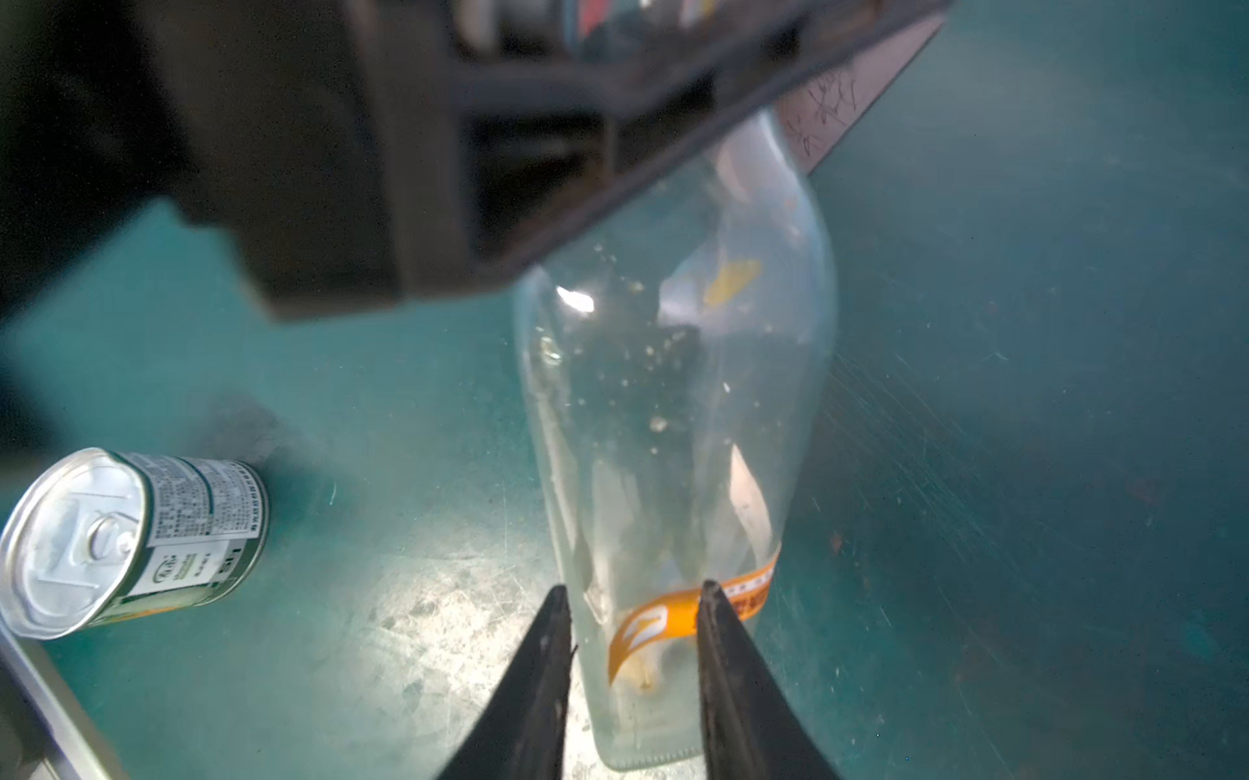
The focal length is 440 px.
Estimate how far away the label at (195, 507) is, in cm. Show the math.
Physical span ≈ 4.3 cm
Edge pixels: (191, 459), (198, 540)
Span in the image = √((198 - 191)² + (540 - 459)²) = 81 px
Distance from the camera = focal length · physical span / span in the image = 440 · 4.3 / 81 = 23.4 cm
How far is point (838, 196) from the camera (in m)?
0.263
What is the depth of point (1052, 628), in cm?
19.4
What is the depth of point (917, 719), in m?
0.192
